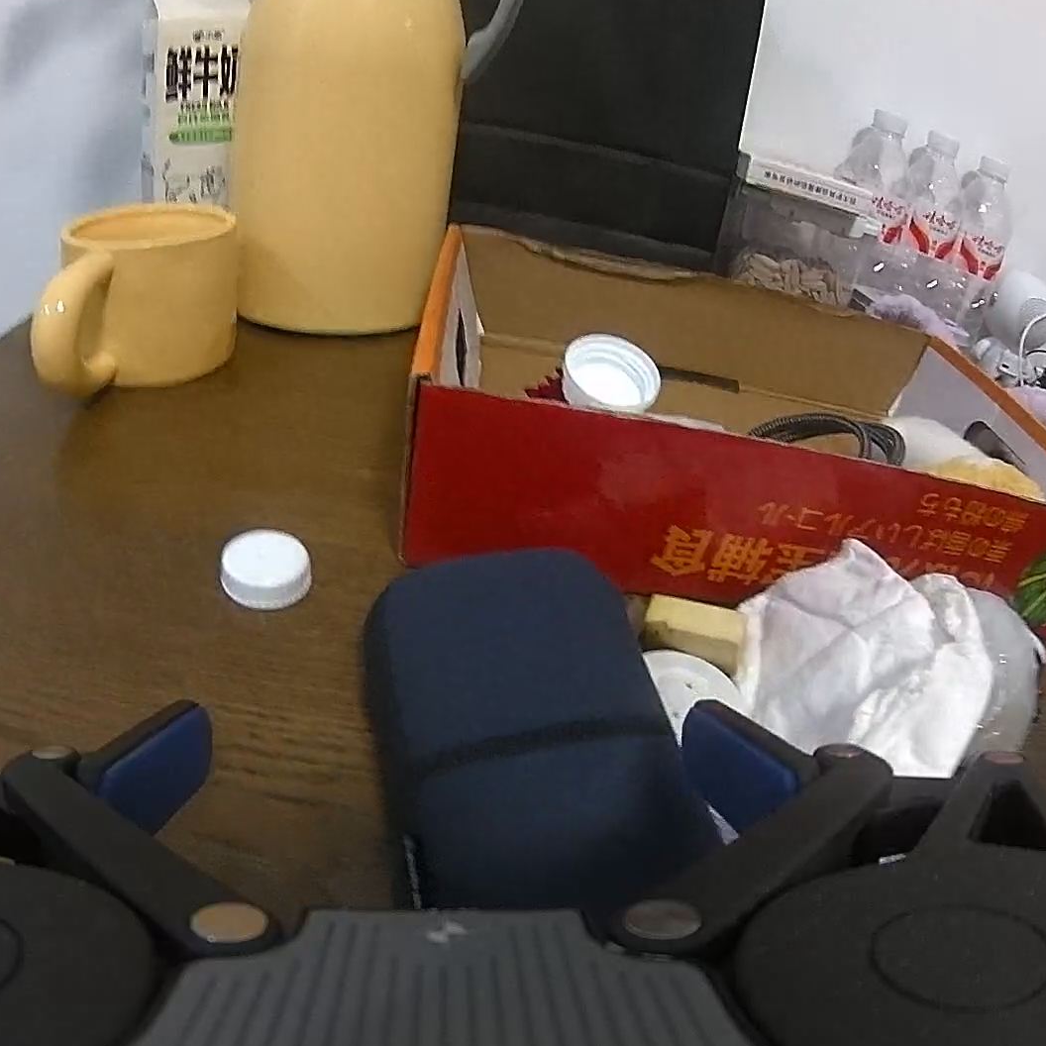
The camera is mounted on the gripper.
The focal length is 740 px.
Input: Give your best guess for how wide the white bottle cap at (262, 567) is. (in centimetres)
Output: About 2.9 centimetres
Input: Need depth of the milk carton at (202, 8) from the camera. (in centimetres)
Output: About 39.7 centimetres
Input: Camera distance of the yellow mug at (142, 303) (centimetres)?
Output: About 32.0 centimetres
Input: Could you estimate how far the white bottle cap at (262, 567) is from the camera (centimetres)?
Output: About 23.1 centimetres
